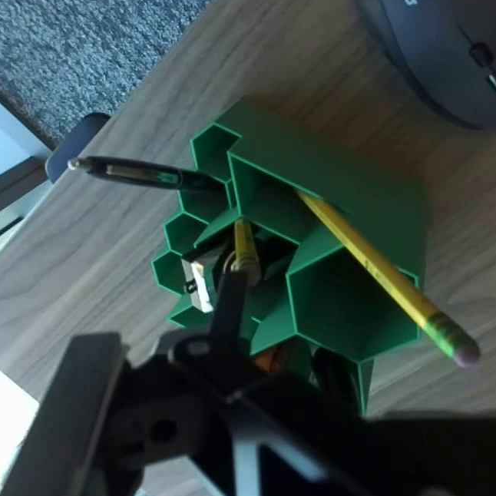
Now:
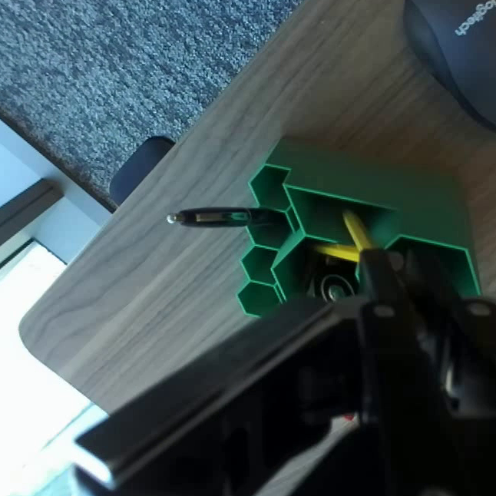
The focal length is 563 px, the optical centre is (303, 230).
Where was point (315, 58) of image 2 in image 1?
[257, 30]
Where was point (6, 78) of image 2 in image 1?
out of view
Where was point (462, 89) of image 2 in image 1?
[414, 70]
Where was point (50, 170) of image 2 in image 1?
[39, 148]
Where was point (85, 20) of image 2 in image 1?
out of view
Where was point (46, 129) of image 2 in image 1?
[36, 106]
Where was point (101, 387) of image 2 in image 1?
[39, 382]
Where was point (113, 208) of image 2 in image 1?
hidden
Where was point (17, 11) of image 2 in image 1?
out of view
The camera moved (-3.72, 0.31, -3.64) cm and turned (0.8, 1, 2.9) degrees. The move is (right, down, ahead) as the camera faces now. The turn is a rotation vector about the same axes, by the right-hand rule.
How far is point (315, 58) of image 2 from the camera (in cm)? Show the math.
Match in image 1: (257, 30)
Lens distortion: small
Without the rotation = (257, 30) rotated by (-0.8, -1, -2.9) degrees = (238, 41)
Parallax in x = 238 - 315 = -77 px
Pixels from centre = 238 - 303 = -65 px
Depth = (focal length · move right - pixels from centre · move ahead) / parallax = (563 · (-3.72) - (-65) · (-3.64)) / (-77) = (-2094.36 - 236.6) / (-77) = -2330.96 / (-77) = 30.3 cm
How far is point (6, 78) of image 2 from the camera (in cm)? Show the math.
Match in image 1: out of view, so can't triangulate
Estimated depth ≈ 115.9 cm
